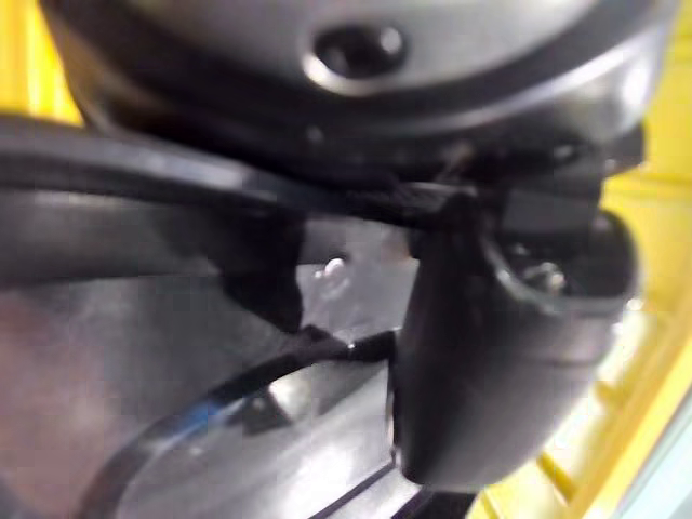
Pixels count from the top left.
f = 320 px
### Find the distance between the glossy housing @ 162,368 and the camera. Give it in cm.
7.0 cm

### How far is point 356,307 from where the picture was taken in cm?
9.2 cm

### Estimate the real-world distance between point 155,393 and the glossy housing @ 162,368. Give it in cm.
0.7 cm

### Using depth, how far is point 428,231 from point 356,307 in cm?
3.4 cm

### At what distance from the camera does point 155,393 appear in cm?
7.1 cm

### Less than 5 cm between the lens and point 449,364?
no

### How far off is point 428,231 from whoever took this picture in cm?
6.9 cm

### Tell me the distance from the viewpoint to point 440,104. Give it in cm.
5.0 cm

